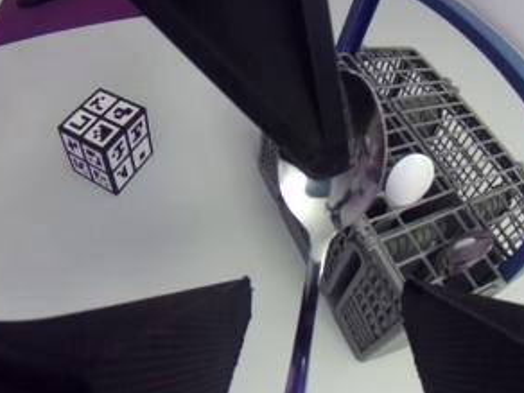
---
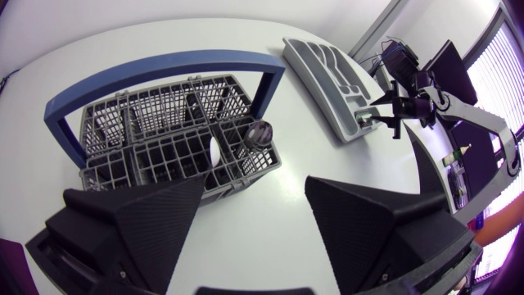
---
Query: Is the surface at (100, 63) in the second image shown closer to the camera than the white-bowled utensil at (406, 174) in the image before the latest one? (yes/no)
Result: No.
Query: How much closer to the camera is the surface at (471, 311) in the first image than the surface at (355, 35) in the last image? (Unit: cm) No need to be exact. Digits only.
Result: 96
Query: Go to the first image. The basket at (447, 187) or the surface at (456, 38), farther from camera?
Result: surface at (456, 38)
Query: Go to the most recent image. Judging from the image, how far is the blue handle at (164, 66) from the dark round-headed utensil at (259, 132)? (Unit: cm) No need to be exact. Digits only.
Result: 13
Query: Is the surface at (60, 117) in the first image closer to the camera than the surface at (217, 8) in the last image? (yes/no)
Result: Yes.
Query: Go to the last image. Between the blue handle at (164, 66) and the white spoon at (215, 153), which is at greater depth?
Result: white spoon
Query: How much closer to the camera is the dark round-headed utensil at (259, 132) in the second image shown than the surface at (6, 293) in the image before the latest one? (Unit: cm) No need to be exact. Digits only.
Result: 9
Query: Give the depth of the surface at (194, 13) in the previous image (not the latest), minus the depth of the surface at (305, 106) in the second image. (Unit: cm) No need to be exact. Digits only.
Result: -37
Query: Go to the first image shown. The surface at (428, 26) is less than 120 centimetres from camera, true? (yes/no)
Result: Yes.
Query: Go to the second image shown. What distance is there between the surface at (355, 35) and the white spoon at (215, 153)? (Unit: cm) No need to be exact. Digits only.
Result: 134
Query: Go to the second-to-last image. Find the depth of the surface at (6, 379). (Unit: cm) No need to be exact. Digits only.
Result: 5
